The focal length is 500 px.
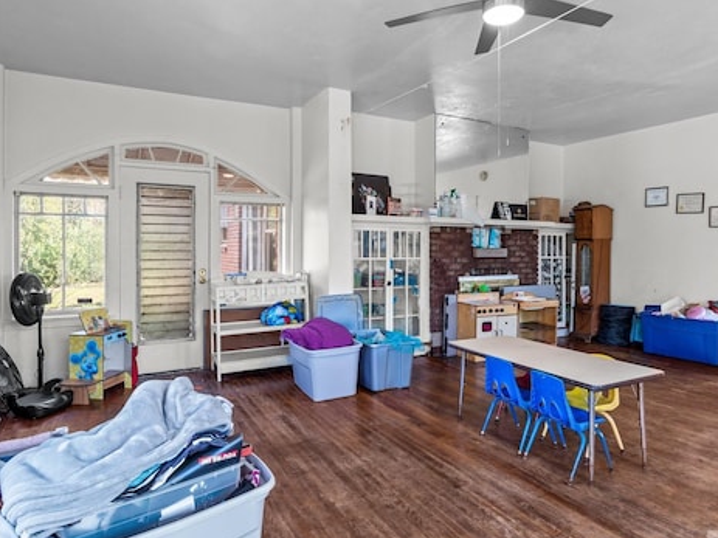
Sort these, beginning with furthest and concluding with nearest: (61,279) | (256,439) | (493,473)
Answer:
(61,279) > (256,439) > (493,473)

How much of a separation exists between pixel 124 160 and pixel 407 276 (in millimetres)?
3690

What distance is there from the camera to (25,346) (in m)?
5.19

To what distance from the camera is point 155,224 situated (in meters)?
5.84

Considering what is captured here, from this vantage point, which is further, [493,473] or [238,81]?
[238,81]

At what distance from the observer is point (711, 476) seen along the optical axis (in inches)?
122

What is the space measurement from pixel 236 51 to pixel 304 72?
0.77 metres

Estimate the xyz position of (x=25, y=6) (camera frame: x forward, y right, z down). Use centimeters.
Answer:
(394, -253, -198)

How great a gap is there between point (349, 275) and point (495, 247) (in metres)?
2.48

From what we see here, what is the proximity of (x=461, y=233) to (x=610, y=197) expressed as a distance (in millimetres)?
2802

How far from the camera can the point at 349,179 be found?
5.99 metres

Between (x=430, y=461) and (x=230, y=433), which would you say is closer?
(x=230, y=433)

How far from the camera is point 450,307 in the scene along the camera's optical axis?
6852mm

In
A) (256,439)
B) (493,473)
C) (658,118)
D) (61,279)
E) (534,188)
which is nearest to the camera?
(493,473)

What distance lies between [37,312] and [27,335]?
611 millimetres

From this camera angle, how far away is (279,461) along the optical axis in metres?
3.44

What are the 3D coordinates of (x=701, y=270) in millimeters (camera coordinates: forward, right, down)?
(6758, 4722, 28)

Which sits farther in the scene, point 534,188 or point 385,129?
point 534,188

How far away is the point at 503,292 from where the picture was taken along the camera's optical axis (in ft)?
24.0

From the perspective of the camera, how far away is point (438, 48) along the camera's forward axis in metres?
4.68

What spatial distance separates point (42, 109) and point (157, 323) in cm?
252

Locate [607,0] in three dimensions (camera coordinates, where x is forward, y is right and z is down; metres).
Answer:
(3.76, 1.85, -1.99)

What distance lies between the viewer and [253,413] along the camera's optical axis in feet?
14.7
